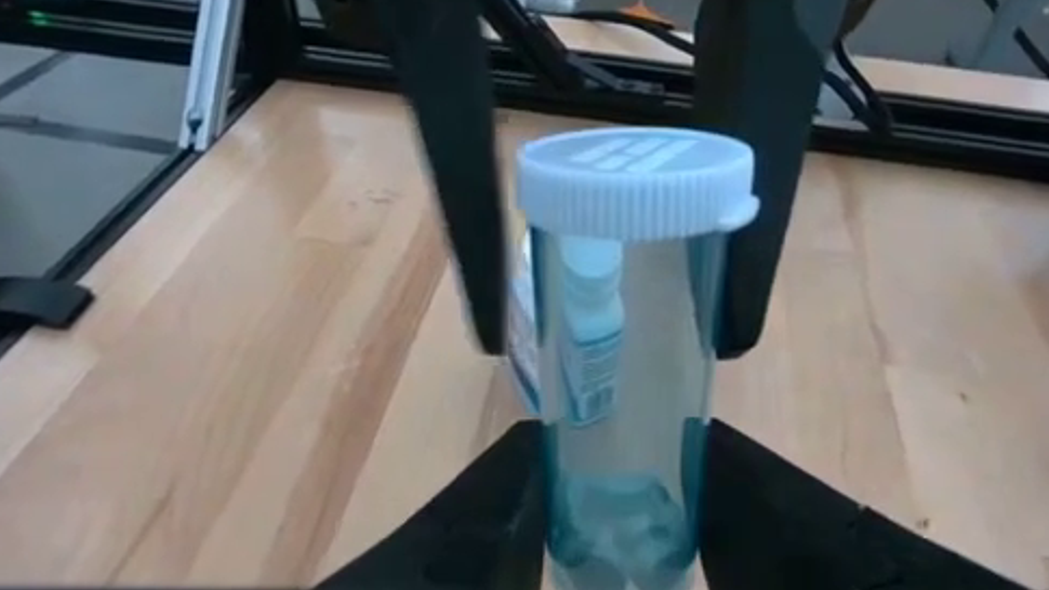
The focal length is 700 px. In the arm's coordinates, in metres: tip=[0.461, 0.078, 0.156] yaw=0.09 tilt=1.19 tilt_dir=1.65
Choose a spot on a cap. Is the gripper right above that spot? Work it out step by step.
Cap: pixel (632, 178)
Spot straight below the gripper: (612, 442)
Offset right in the image ≈ -0.004 m
Offset up in the image ≈ -0.008 m (measured parallel to the ground, though from here the point appears above the landing spot)
Image right, in the arm's axes = (cos(yaw), sin(yaw)) = (cos(0.09), sin(0.09)) = (0.996, 0.090)
Image up, in the arm's axes = (-sin(yaw), cos(yaw)) = (-0.090, 0.996)
Move = offset right × image right + offset up × image up = -0.004 × (0.996, 0.090) + (-0.008) × (-0.090, 0.996) = (-0.003, -0.008) m
Target = tip + move = (0.461, 0.078) + (-0.003, -0.008) = (0.458, 0.070) m
Distance to move = √((-0.003)² + (-0.008)²) = 0.009 m
Lined up (within 0.02 m)? 0.009 < 0.02, so yes
